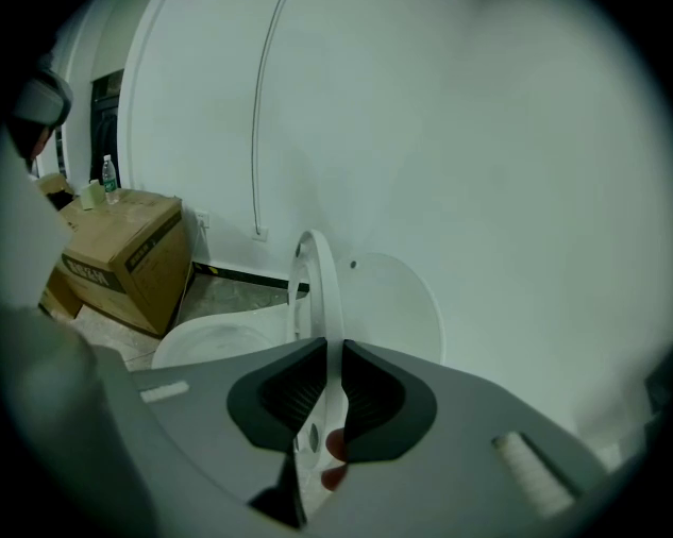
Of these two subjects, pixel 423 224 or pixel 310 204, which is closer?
pixel 423 224

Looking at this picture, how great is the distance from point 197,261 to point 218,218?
364mm

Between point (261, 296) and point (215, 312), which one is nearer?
point (215, 312)

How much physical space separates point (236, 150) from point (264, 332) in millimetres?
725

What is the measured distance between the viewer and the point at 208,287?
859 mm

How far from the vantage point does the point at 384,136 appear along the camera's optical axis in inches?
22.00

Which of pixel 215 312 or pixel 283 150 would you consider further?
pixel 215 312

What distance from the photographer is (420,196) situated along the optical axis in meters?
0.534

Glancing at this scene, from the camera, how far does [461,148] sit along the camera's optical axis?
1.170 feet

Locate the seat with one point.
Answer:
(318, 269)

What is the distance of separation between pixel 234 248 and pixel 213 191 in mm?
336

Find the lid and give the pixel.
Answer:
(397, 304)

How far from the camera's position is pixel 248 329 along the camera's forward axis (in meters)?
0.436

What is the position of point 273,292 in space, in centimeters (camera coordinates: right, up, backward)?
(-42.4, -16.2, -104.0)

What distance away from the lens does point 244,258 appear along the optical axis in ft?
2.947

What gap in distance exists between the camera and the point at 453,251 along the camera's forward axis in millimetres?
391

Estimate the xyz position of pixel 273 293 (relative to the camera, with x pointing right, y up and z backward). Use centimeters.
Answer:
(-42.1, -16.9, -103.3)

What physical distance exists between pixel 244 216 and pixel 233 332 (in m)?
0.564

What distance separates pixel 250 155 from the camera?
1.803ft
